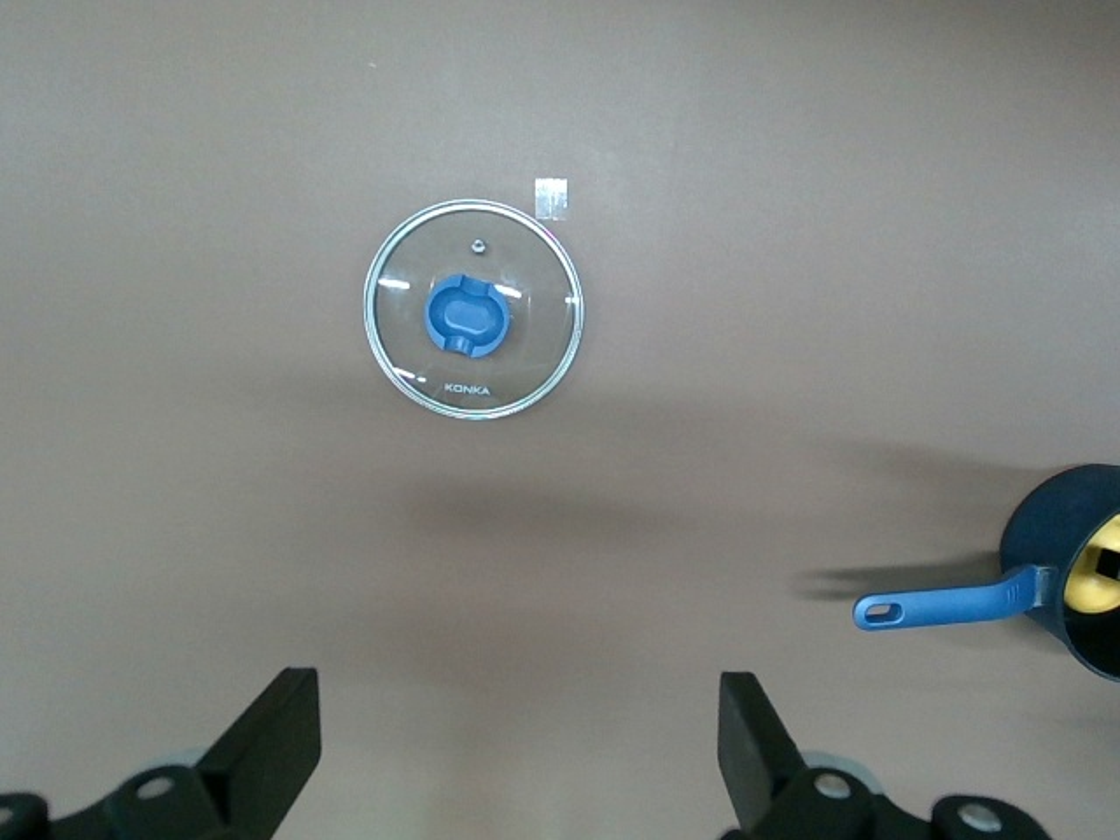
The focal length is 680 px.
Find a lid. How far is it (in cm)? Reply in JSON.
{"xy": [471, 314], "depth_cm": 48.2}
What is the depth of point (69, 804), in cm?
63.1
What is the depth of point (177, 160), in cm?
50.7
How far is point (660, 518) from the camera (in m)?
0.59
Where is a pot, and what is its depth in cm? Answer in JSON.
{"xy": [1050, 525], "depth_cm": 55.6}
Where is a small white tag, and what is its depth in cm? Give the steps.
Location: (552, 200)
Edges: (551, 177), (551, 221)
Apparent size = 221 - 177 = 44 px
True size ≈ 3.3 cm
Distance = focal length · true size / apparent size = 680 · 3.3 / 44 = 51.0 cm
